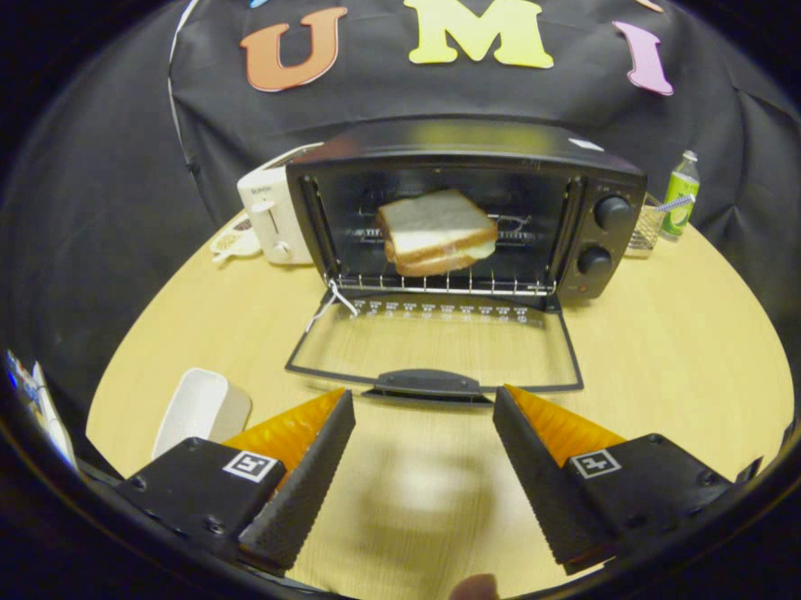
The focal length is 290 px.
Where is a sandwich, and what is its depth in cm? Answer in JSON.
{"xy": [437, 232], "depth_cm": 26.2}
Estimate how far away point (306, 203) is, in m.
0.257
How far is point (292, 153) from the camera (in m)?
0.404
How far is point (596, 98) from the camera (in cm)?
47.3
